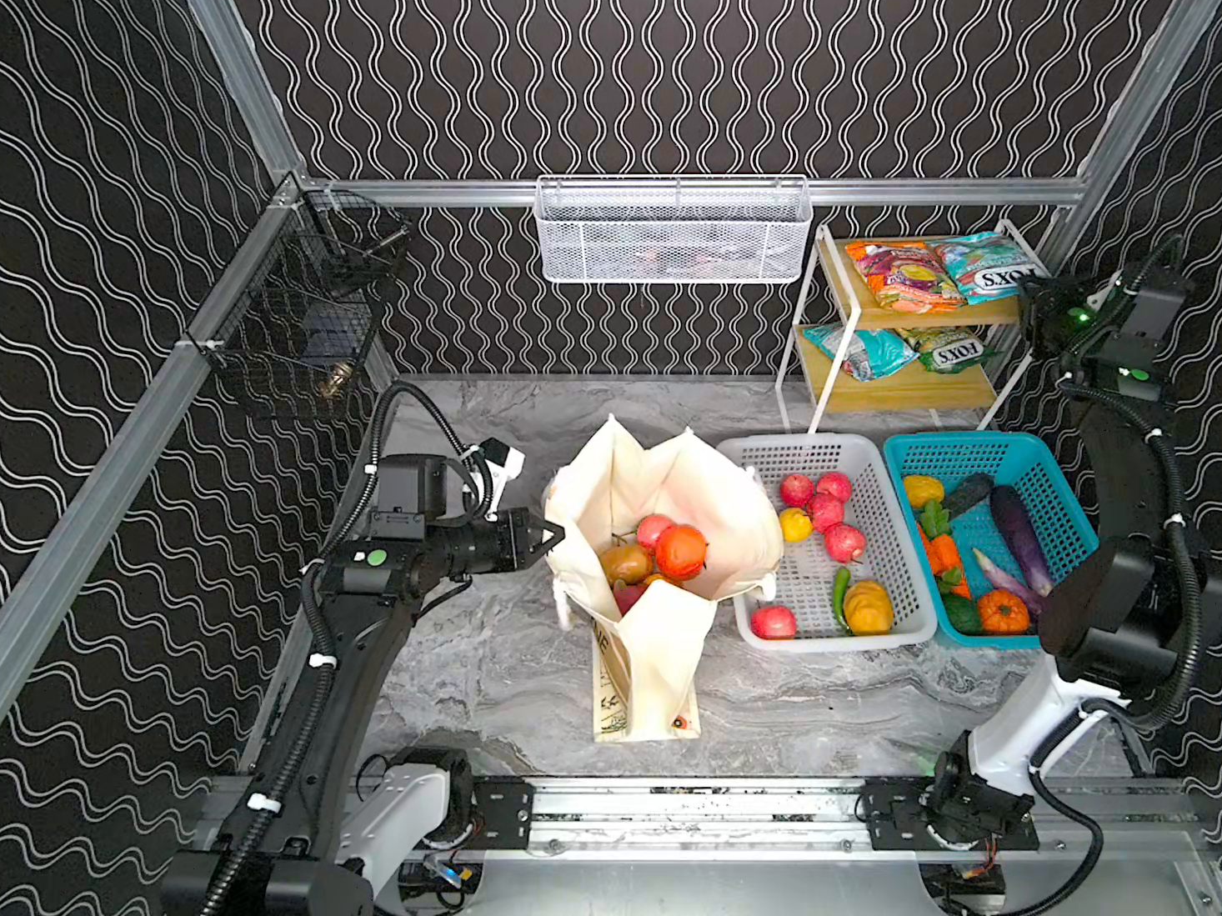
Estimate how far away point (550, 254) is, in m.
0.90
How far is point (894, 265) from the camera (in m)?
0.85
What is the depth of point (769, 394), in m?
1.21
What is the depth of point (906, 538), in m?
0.89
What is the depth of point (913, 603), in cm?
84.8
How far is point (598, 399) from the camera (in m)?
1.20
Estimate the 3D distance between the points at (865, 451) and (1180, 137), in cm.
56.1
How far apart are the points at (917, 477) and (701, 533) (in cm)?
39.7
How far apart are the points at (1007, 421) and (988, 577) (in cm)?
38.8
